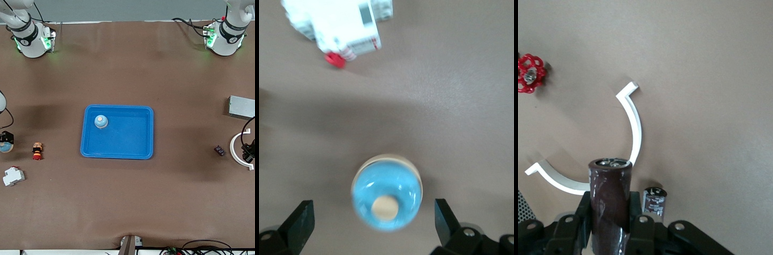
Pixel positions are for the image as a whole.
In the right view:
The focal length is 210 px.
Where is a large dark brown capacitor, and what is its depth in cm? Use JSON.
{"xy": [610, 207], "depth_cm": 13.4}
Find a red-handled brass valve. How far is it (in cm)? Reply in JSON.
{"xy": [522, 70], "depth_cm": 24.7}
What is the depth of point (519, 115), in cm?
30.9
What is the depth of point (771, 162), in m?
0.253
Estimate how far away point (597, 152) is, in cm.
29.5
